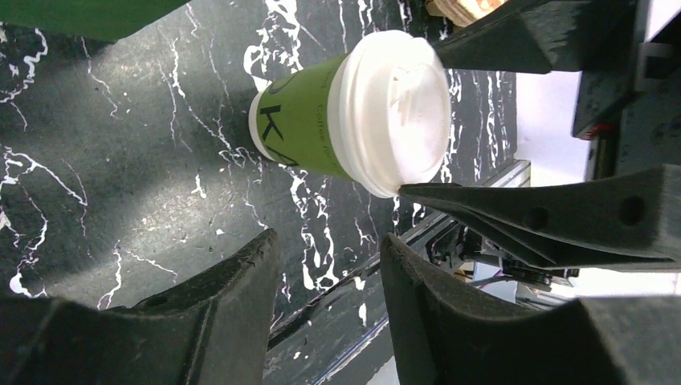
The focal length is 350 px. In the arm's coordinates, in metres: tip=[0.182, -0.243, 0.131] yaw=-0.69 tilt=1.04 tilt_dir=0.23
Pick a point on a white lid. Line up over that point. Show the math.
White lid: pixel (396, 119)
Spot straight below the gripper: (202, 207)
Gap right in the picture ≈ 0.038 m
Gap up in the picture ≈ 0.052 m
Picture right, in the arm's axes = (cos(yaw), sin(yaw)) = (cos(-0.69), sin(-0.69)) = (0.771, -0.637)
Picture up, in the arm's axes = (-sin(yaw), cos(yaw)) = (0.637, 0.771)
Move = gap right × picture right + gap up × picture up = 0.038 × (0.771, -0.637) + 0.052 × (0.637, 0.771) = (0.062, 0.016) m
Goal = tip + move = (0.182, -0.243) + (0.062, 0.016) = (0.244, -0.227) m
Distance to move = √(0.062² + 0.016²) = 0.064 m
Lined up before the move (within 0.02 m)? 0.064 ≥ 0.02, so no
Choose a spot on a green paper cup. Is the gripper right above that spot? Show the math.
Green paper cup: pixel (348, 119)
Spot straight below the gripper: (202, 207)
Gap right in the picture ≈ 0.018 m
Gap up in the picture ≈ 0.052 m
Picture right, in the arm's axes = (cos(yaw), sin(yaw)) = (cos(-0.69), sin(-0.69)) = (0.771, -0.637)
Picture up, in the arm's axes = (-sin(yaw), cos(yaw)) = (0.637, 0.771)
Move = gap right × picture right + gap up × picture up = 0.018 × (0.771, -0.637) + 0.052 × (0.637, 0.771) = (0.047, 0.029) m
Goal = tip + move = (0.182, -0.243) + (0.047, 0.029) = (0.229, -0.214) m
Distance to move = √(0.047² + 0.029²) = 0.055 m
Lined up (within 0.02 m)? 0.055 ≥ 0.02, so no
